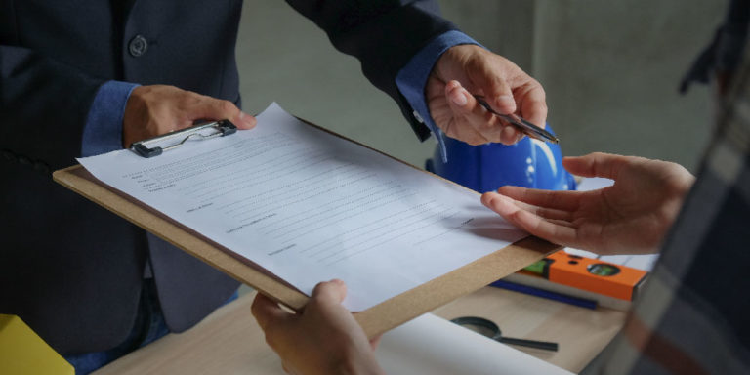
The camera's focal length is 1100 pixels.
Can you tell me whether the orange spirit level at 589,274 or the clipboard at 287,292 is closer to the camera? clipboard
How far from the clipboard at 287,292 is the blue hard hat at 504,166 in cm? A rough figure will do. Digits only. 47
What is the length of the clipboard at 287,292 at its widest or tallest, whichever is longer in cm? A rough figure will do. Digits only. 40
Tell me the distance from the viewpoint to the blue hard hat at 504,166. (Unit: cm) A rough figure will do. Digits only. 125
